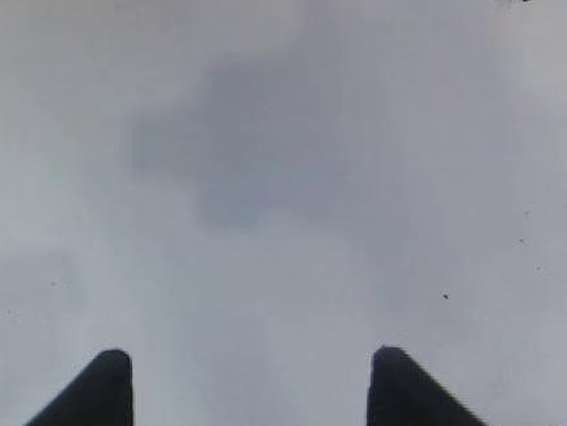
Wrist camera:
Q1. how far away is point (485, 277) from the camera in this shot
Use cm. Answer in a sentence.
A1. The estimated depth of point (485, 277) from the camera is 27.3cm.

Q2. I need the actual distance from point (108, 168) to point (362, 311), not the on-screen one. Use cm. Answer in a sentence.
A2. The real-world distance between point (108, 168) and point (362, 311) is approximately 11.6cm.

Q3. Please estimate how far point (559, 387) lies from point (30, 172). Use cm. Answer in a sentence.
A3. A string stretched from point (559, 387) to point (30, 172) would measure 23.1cm.

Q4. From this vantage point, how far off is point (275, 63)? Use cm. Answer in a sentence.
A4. In camera coordinates, point (275, 63) has a depth of 26.5cm.

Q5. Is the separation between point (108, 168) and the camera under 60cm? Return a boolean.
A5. true

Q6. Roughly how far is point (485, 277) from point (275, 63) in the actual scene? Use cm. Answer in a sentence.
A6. From point (485, 277) to point (275, 63) it is 12.3cm.

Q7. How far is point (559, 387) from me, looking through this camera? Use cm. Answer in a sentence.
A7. Measured from the camera, point (559, 387) is 27.6cm away.

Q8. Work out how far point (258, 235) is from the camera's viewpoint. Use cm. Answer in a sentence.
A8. The camera sees point (258, 235) at a depth of 25.8cm.

